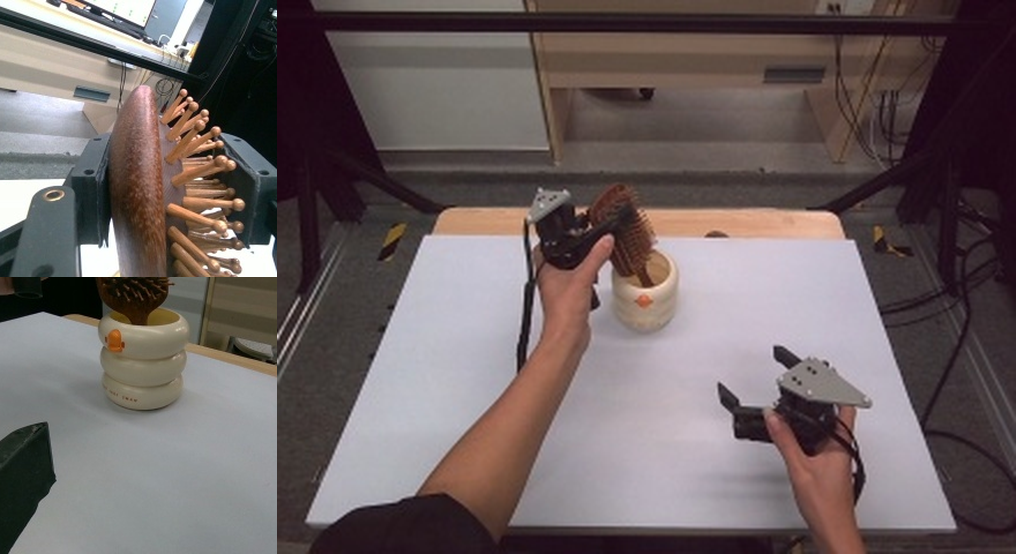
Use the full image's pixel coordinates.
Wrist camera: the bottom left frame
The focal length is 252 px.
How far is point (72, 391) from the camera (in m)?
0.33
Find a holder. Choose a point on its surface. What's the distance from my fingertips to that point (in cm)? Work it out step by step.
Where the fingertips would meet: pixel (166, 430), depth ≈ 11.2 cm
Holder: pixel (143, 358), depth ≈ 25.8 cm
Ahead = object depth - fingertip depth = 25.8 - 11.2 = 14.6 cm
Right of the fingertips ≈ -1.1 cm
Down from the fingertips ≈ -6.5 cm
Total distance = √(ahead² + right² + down²) = √(14.6² + (-1.1)² + (-6.5)²) = 16.0 cm
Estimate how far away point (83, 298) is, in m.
1.44
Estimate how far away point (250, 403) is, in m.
0.32
